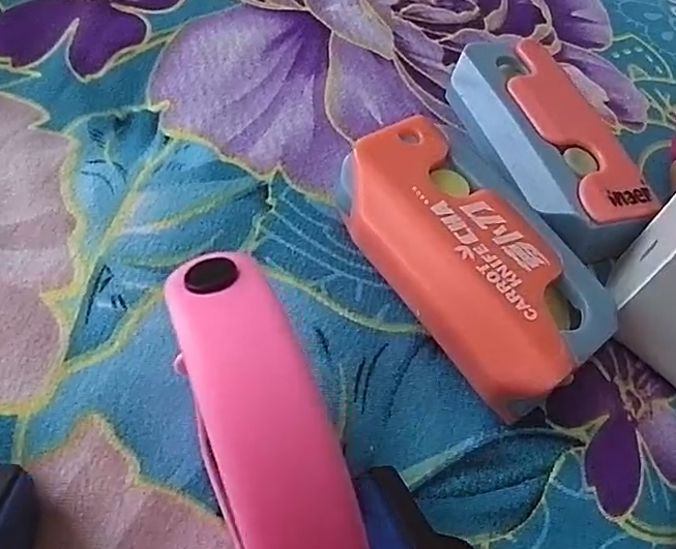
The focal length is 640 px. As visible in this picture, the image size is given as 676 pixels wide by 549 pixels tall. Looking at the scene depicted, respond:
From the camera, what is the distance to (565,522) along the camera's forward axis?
121 millimetres

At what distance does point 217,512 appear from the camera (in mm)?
110

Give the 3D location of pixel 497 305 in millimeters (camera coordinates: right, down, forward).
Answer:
(32, 6, 125)

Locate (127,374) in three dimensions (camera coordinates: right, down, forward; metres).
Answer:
(-0.042, 0.020, 0.121)

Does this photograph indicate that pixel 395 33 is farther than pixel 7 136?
Yes

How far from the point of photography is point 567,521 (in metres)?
0.12

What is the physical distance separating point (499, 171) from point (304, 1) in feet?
0.30

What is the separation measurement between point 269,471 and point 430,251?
2.46 inches

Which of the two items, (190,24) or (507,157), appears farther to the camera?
(190,24)

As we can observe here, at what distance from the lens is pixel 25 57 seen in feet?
0.56

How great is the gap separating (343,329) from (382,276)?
0.060ft

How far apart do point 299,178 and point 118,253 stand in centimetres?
5.0

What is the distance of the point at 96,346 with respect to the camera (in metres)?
0.12

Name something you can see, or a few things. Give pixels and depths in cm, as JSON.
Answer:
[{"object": "pink wristband", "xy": [271, 460], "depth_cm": 8.7}]

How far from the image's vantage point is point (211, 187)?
5.96 inches

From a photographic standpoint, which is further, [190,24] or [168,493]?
[190,24]

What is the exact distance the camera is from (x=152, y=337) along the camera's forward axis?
0.13 metres

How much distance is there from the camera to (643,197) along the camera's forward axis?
0.15 meters
